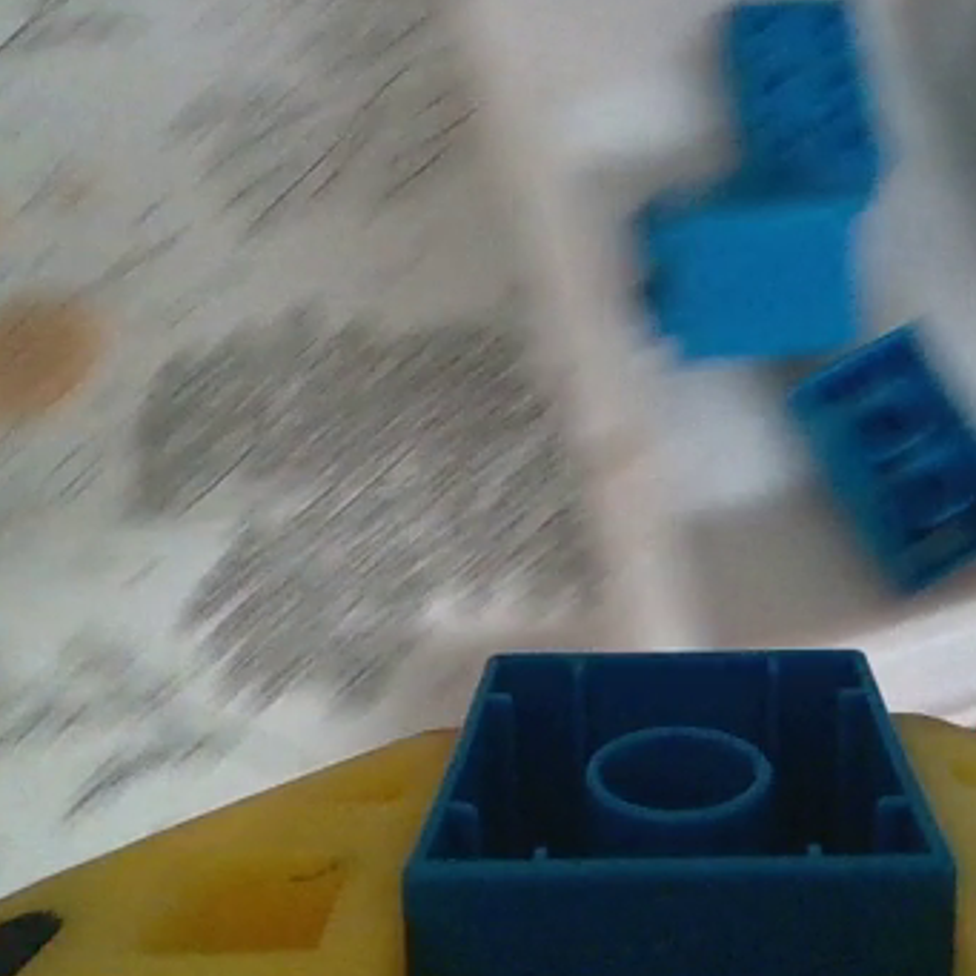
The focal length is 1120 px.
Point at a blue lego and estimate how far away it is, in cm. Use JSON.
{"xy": [588, 923], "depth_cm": 6.5}
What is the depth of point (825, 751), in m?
0.092
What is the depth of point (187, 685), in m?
0.229
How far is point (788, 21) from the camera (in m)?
0.260
